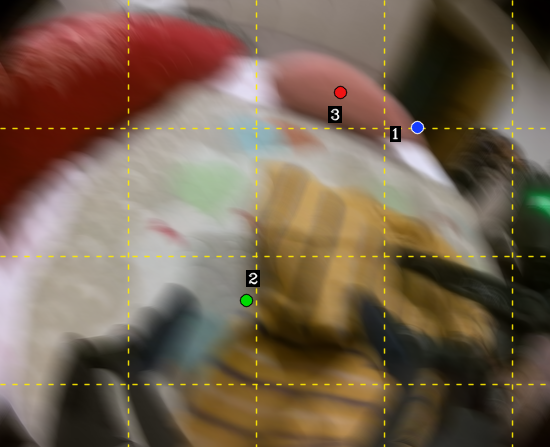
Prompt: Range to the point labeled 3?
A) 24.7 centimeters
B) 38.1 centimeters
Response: B

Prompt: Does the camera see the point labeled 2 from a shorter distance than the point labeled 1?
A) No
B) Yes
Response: B

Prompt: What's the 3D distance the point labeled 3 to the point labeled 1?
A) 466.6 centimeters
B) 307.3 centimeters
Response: B

